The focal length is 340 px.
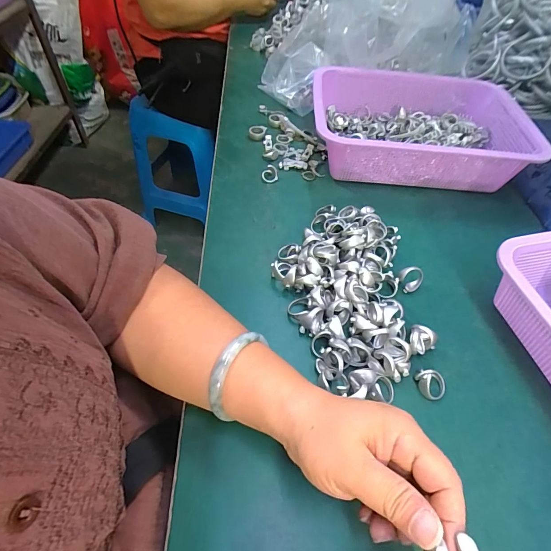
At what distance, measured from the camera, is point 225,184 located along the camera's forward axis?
470 millimetres

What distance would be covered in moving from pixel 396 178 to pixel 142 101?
33.63 inches

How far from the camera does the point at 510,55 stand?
0.555m

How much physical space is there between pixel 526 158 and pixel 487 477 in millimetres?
365

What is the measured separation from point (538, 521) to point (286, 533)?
0.186 m

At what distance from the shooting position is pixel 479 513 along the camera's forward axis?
25.3 centimetres

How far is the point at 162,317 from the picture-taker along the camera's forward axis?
10.61 inches

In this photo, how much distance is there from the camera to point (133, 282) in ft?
0.888

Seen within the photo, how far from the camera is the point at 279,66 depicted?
66.1 cm

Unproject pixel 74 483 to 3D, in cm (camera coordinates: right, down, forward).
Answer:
(-10.0, 10.4, 17.7)

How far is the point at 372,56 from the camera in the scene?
56.1 centimetres

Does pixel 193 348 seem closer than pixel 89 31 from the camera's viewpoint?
Yes

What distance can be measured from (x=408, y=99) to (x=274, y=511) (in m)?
0.600

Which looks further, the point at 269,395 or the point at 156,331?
the point at 156,331

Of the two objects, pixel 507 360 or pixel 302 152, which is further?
pixel 302 152

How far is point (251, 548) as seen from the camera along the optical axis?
0.235 m

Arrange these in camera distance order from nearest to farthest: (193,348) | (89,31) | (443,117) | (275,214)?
(193,348), (275,214), (443,117), (89,31)

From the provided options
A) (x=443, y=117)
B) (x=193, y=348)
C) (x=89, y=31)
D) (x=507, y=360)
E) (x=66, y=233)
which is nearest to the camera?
(x=66, y=233)

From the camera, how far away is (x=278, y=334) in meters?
0.342

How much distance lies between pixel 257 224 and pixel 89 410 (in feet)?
0.925

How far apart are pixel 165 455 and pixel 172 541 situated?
62 millimetres

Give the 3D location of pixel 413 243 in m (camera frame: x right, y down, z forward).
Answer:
(0.169, -0.040, 0.417)

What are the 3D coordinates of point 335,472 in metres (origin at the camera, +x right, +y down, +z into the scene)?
(0.034, 0.112, 0.197)
